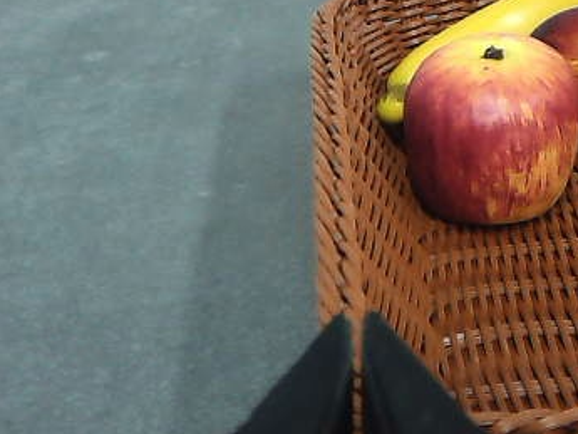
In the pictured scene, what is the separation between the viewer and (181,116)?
1.432 feet

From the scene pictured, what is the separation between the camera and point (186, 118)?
434 millimetres

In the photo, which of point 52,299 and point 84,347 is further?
point 52,299

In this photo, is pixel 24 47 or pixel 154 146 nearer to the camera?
pixel 154 146

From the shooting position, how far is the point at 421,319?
10.35 inches

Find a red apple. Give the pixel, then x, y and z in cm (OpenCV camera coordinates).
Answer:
(493, 128), at (7.2, -3.1, 26.3)

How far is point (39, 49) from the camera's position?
1.827 ft

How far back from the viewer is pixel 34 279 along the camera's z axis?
0.340 metres

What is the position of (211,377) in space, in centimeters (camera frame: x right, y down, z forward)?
(-2.7, 5.6, 27.8)

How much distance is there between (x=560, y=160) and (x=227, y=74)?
251 millimetres

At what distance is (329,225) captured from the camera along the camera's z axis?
0.237 meters

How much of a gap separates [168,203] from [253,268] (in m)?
0.071

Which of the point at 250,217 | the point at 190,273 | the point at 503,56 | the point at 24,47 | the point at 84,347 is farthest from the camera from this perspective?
the point at 24,47

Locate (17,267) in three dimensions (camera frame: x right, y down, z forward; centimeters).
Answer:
(-11.7, 2.1, 34.8)

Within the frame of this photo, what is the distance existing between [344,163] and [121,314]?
0.377 feet

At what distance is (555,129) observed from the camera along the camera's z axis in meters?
0.266

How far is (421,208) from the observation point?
0.313m

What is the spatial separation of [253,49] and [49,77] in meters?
0.133
